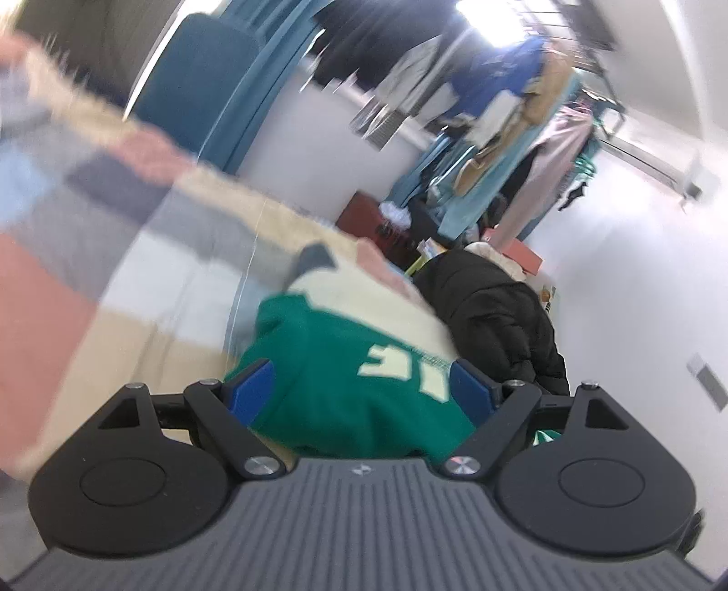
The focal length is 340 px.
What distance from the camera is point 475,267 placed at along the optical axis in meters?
0.85

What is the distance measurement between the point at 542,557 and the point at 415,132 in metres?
2.57

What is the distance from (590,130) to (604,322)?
1168 millimetres

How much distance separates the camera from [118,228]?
41.2cm

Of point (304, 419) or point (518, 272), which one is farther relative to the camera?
point (518, 272)

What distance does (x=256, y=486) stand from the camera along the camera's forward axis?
5.5 centimetres

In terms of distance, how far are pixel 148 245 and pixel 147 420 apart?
468 millimetres

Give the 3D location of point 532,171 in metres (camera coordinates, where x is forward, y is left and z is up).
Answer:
(1.693, -0.951, 0.672)

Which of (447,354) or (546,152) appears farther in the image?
(546,152)

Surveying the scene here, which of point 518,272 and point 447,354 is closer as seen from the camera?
point 447,354

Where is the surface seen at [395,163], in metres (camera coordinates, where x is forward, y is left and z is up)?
(2.431, -0.232, 0.946)

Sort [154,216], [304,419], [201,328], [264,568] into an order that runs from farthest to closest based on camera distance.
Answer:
[154,216], [201,328], [304,419], [264,568]

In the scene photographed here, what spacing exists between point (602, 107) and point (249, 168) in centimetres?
264.0

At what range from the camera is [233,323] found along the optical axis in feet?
1.47

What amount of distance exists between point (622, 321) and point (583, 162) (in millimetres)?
1005

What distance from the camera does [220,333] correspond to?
16.63 inches

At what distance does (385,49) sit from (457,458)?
139.4 cm

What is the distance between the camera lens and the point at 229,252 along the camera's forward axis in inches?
21.74

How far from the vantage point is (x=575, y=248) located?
2.10 metres

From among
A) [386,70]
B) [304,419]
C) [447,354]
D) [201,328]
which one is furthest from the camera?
[386,70]

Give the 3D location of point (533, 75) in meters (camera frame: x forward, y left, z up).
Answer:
(1.192, -0.770, 0.975)

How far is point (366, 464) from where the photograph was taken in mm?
62

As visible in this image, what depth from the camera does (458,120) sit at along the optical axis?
52.79 inches
